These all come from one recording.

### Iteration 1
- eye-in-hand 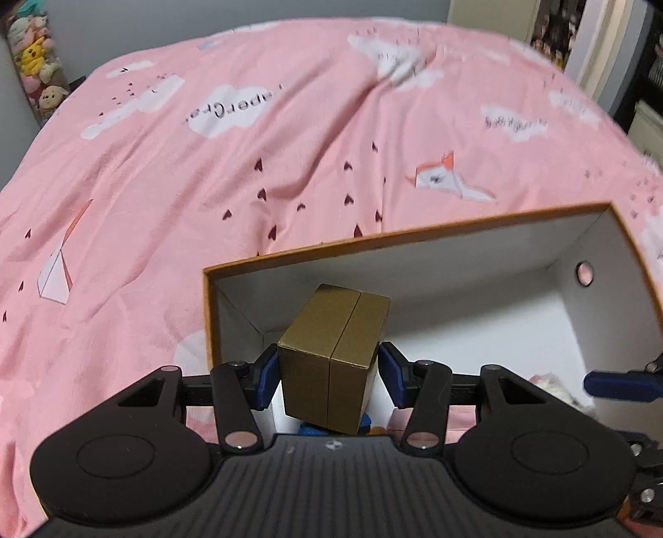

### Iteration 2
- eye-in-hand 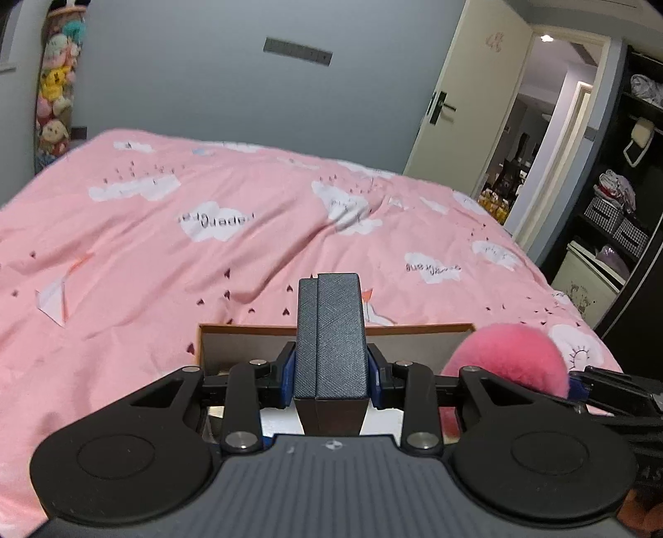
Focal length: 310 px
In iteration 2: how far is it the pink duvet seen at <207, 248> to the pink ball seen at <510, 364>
approx. 45.0 cm
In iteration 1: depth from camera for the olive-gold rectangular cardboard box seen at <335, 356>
approx. 12.4 cm
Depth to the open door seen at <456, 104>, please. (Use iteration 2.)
approx. 188.8 cm
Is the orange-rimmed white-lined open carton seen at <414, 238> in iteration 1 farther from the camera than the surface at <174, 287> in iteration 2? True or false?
false
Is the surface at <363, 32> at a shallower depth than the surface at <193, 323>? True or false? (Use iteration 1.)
false
